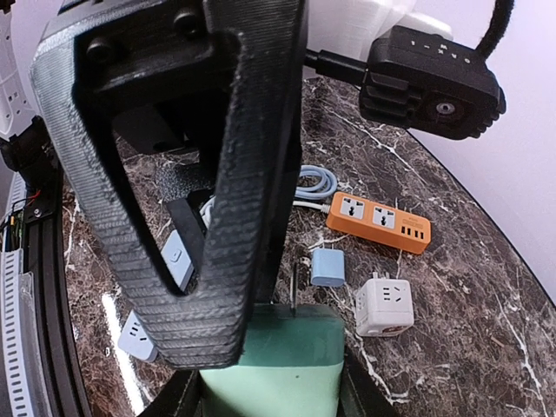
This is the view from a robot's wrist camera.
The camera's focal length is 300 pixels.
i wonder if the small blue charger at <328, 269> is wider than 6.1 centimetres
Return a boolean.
False

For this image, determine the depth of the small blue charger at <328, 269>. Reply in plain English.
Depth: 36.4 centimetres.

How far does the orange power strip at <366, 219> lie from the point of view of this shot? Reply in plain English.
41.0 centimetres.

